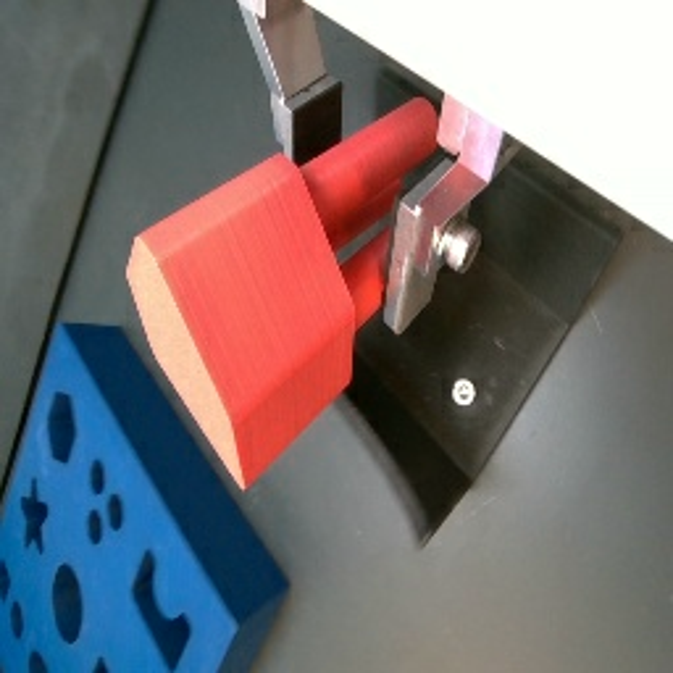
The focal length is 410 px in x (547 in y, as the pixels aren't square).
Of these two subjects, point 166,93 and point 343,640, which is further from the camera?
point 166,93

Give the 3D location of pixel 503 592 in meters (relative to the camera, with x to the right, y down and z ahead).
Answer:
(0.084, 0.092, 0.196)

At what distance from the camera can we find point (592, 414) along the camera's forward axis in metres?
0.180

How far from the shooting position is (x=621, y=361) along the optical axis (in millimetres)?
175

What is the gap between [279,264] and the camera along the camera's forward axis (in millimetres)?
109

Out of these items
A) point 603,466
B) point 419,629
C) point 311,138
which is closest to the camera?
point 311,138

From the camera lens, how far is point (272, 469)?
0.886ft

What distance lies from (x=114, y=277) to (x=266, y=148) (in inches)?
7.15

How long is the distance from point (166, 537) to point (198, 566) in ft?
0.093

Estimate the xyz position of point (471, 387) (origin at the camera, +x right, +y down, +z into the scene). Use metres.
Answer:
(0.068, 0.017, 0.195)

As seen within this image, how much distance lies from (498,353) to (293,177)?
0.417 feet

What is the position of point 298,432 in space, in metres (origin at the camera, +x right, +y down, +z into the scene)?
(-0.009, 0.021, 0.126)

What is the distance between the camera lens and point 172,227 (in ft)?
0.332

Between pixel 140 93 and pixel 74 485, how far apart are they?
0.812 feet

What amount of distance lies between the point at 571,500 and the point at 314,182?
156 millimetres

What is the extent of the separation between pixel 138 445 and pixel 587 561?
259mm

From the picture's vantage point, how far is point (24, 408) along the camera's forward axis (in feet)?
1.461

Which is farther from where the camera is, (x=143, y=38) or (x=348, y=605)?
(x=143, y=38)

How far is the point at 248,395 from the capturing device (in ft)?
0.330

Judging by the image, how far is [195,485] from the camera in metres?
0.276

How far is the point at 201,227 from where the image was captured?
101mm

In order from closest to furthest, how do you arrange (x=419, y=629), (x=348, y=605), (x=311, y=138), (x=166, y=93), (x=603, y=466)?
1. (x=311, y=138)
2. (x=603, y=466)
3. (x=419, y=629)
4. (x=348, y=605)
5. (x=166, y=93)

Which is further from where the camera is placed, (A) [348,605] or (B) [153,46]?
(B) [153,46]
